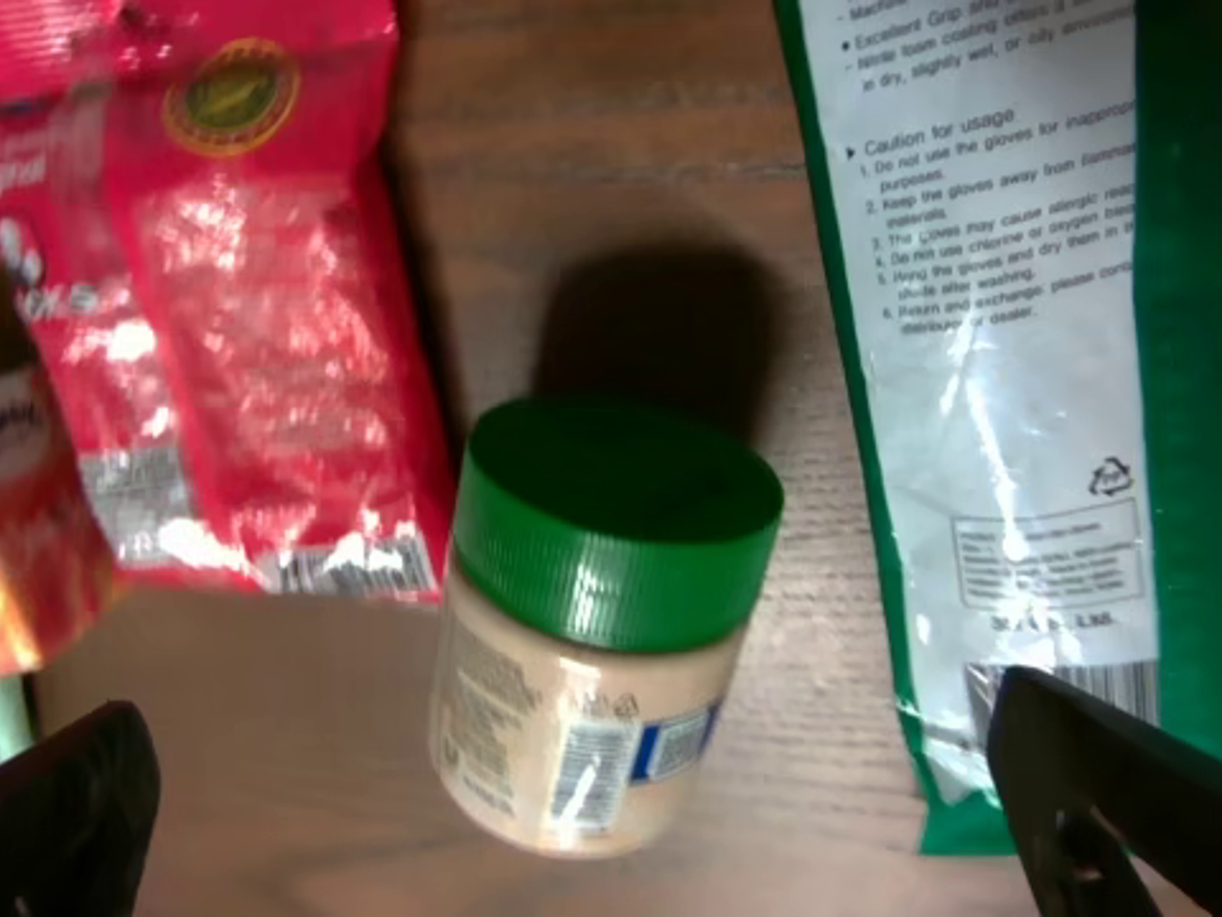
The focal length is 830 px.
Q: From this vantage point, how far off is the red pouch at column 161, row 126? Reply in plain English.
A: The red pouch at column 161, row 126 is at a depth of 16.9 centimetres.
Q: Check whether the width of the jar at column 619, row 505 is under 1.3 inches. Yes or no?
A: No.
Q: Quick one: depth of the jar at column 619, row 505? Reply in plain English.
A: Measured from the camera, the jar at column 619, row 505 is 15.1 centimetres away.
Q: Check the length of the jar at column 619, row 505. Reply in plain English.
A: The estimated length of the jar at column 619, row 505 is 9.6 centimetres.
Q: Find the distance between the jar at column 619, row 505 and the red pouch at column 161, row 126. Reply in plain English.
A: The jar at column 619, row 505 and the red pouch at column 161, row 126 are 12.2 centimetres apart.
